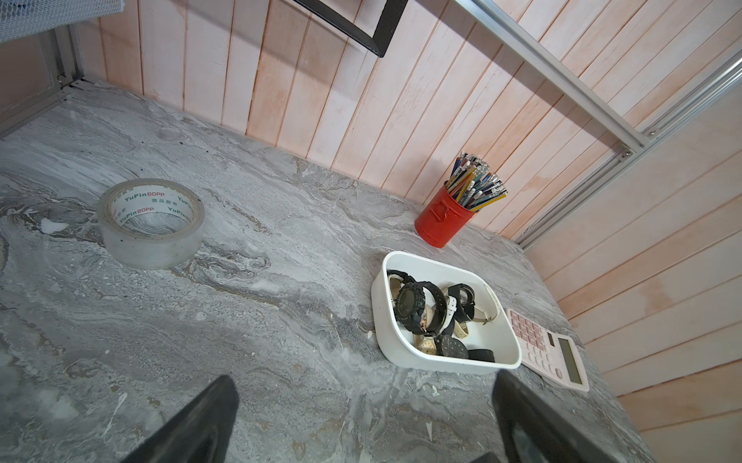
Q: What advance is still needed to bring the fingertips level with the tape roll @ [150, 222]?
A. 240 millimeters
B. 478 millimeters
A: A.
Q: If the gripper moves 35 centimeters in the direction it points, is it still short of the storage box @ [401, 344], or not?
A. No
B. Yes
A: A.
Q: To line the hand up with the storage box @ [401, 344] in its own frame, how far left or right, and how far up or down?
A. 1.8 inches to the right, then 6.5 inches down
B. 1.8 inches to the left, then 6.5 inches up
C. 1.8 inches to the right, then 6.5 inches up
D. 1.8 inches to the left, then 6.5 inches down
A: A.
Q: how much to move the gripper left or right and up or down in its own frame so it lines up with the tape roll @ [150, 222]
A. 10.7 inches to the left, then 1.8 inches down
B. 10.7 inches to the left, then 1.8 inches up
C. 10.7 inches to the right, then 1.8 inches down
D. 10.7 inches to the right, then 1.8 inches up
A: A.
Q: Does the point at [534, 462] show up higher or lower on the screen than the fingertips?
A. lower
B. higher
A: A.
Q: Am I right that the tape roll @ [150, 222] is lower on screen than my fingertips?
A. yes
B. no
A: B.
